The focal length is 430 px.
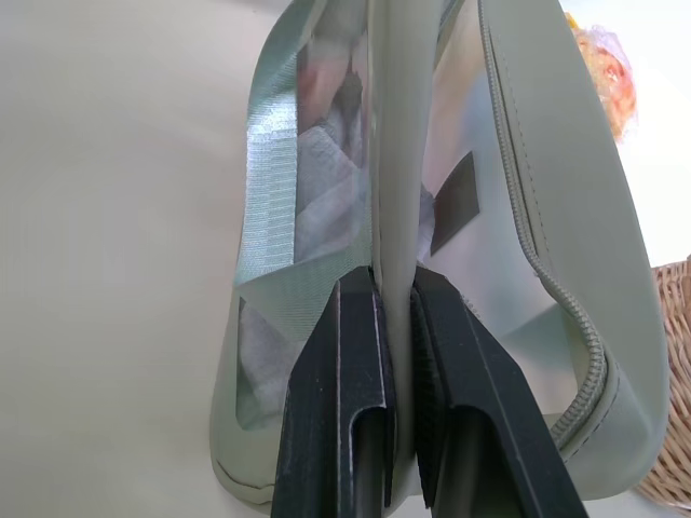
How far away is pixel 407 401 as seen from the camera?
0.229ft

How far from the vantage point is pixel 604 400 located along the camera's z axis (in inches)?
3.14

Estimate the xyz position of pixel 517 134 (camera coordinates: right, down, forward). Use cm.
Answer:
(4.8, -3.3, 11.4)

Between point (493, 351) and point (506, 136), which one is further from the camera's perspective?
point (506, 136)

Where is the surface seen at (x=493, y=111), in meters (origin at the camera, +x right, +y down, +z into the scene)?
(0.042, -0.041, 0.117)

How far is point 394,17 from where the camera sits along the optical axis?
79 millimetres

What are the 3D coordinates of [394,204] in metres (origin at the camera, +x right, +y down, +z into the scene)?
(0.010, -0.010, 0.078)

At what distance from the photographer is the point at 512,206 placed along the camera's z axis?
108 millimetres

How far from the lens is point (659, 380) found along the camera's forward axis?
0.298 feet

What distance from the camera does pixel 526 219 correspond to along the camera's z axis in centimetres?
10.5

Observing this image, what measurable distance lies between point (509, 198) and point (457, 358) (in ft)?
0.21

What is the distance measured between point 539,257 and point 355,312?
56 mm

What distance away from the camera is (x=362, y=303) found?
70 millimetres

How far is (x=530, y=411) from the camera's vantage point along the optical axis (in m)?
0.06

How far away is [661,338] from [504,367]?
5.9 cm

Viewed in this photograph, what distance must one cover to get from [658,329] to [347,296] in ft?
0.25

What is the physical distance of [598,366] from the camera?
0.08 meters

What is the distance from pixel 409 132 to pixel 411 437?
5.3 cm

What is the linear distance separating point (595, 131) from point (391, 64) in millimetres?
75

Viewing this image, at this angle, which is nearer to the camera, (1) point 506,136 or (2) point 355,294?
(2) point 355,294
